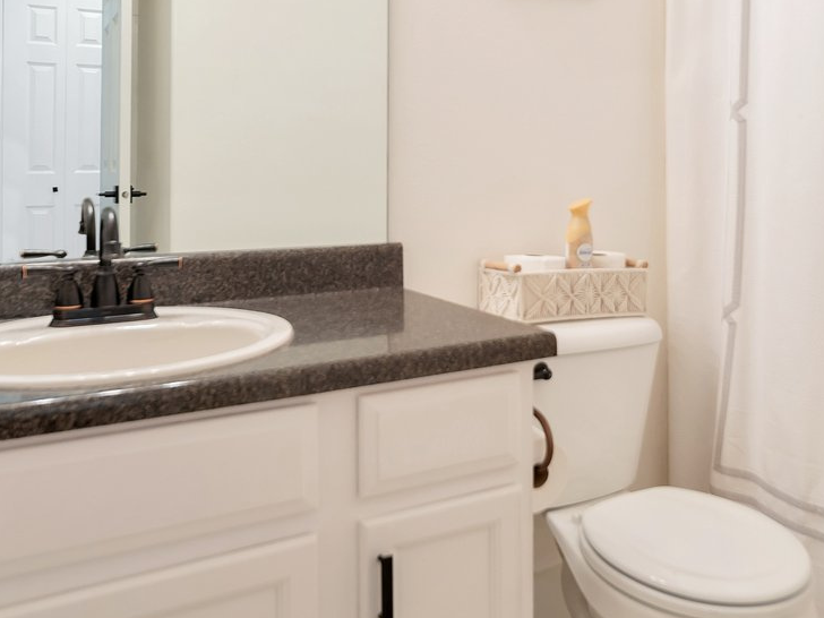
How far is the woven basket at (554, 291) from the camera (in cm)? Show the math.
Opposite edges: (479, 294), (648, 294)
Real size ~ 35.8 cm
Size in pixels = 648 - 479 = 169 px
Focal length ~ 810 px
Distance = focal length * real size / size in pixels = 810 * 35.8 / 169 = 171.6 cm
